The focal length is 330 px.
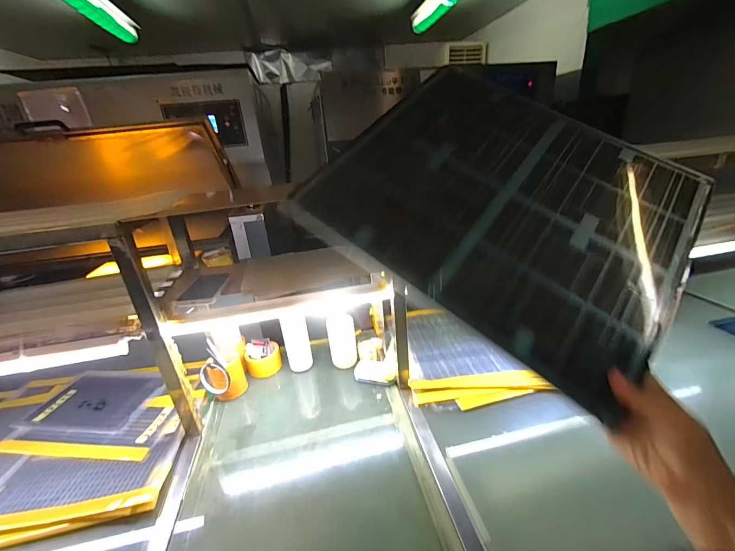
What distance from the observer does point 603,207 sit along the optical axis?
0.440 metres

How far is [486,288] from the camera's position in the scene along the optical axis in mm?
383

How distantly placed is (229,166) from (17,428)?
1.505m

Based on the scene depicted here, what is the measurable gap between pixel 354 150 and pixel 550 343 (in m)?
0.351

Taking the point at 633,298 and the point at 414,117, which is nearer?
the point at 633,298

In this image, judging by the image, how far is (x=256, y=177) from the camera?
207.0cm

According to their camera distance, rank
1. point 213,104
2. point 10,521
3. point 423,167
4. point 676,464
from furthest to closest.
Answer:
1. point 213,104
2. point 10,521
3. point 423,167
4. point 676,464

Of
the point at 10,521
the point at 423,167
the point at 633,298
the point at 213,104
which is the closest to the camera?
the point at 633,298

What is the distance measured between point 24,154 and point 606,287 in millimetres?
2179

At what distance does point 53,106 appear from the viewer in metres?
1.967

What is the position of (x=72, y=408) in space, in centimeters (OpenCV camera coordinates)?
(-72.7, 32.7, 82.2)

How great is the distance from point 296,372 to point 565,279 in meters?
0.746

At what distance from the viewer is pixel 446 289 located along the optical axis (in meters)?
0.385

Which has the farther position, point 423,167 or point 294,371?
point 294,371

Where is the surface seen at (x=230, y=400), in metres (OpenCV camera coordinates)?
(-0.343, 0.312, 0.832)

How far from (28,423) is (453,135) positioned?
43.45 inches

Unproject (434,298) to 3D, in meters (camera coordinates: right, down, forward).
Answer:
(0.077, 0.026, 0.382)

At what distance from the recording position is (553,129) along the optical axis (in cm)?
50.9

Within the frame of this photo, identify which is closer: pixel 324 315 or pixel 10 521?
pixel 10 521

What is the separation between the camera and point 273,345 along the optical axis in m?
0.951

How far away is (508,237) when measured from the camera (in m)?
0.412

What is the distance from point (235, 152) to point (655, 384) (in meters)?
2.159

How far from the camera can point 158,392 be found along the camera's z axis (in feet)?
2.845
